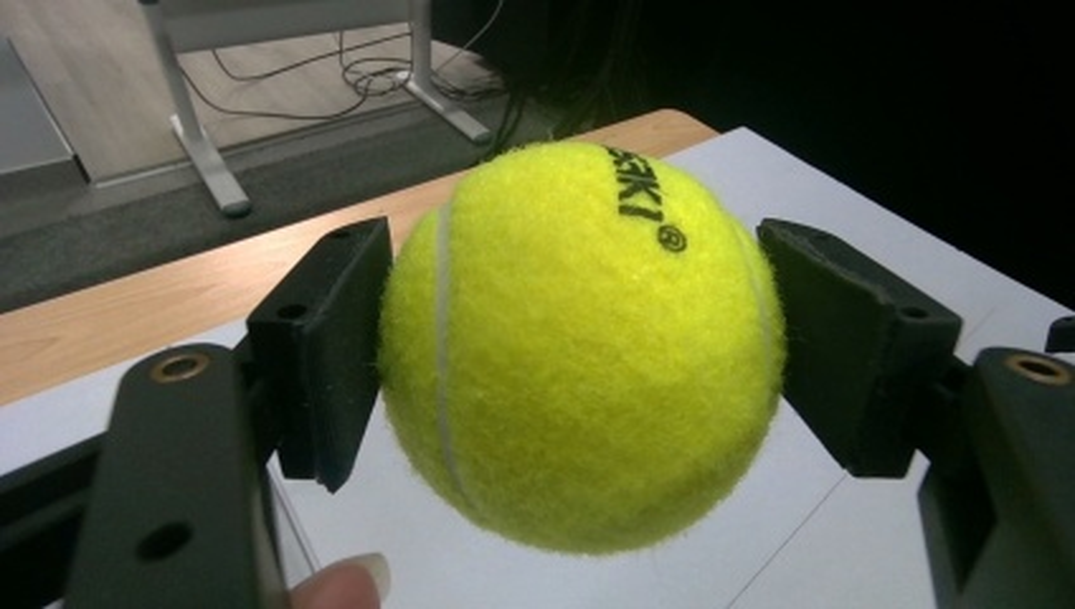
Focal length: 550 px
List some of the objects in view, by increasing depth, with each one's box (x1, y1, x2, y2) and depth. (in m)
white metal table leg: [139, 0, 251, 216], 1.569 m
black cable: [555, 0, 641, 137], 1.576 m
white metal table leg: [406, 0, 492, 142], 1.965 m
black cable: [484, 91, 530, 160], 1.981 m
black cable: [431, 0, 505, 102], 2.074 m
black cable: [340, 58, 411, 96], 2.081 m

